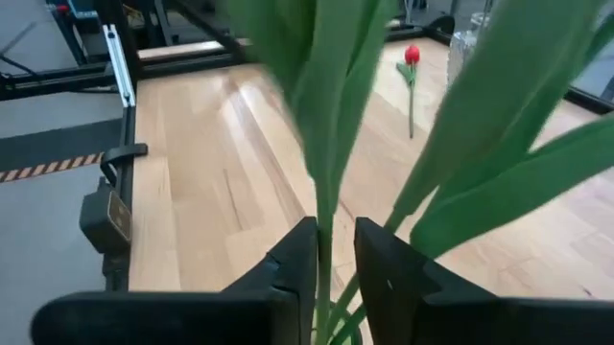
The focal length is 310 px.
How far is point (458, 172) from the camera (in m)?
0.092
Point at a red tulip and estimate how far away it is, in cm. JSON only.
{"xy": [413, 52], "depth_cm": 67.4}
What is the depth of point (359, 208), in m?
0.361
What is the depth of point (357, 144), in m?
0.457
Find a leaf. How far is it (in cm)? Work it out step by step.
Location: (561, 172)
Endpoints: (507, 170), (529, 210)
Apparent span = sqrt((529 - 507)^2 + (210 - 170)^2) = 46 px
Real span: about 1.3 cm
Distance = focal length * real span / apparent span = 310 * 1.3 / 46 = 8.8 cm
